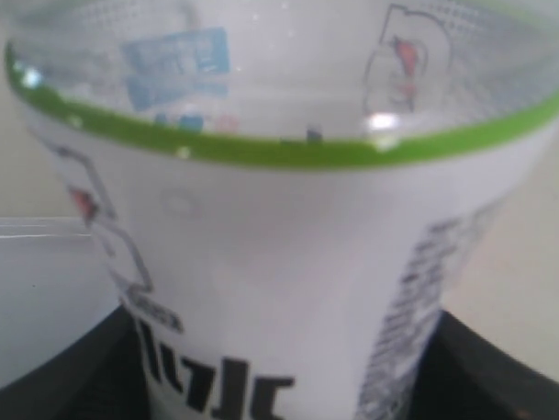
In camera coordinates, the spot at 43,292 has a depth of 23.7 centimetres.
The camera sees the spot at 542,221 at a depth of 25.1 centimetres.
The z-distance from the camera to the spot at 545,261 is 23.2 centimetres.
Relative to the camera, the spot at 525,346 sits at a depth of 19.8 centimetres.
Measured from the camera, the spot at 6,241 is 26.8 centimetres away.
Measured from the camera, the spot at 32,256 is 25.7 centimetres away.
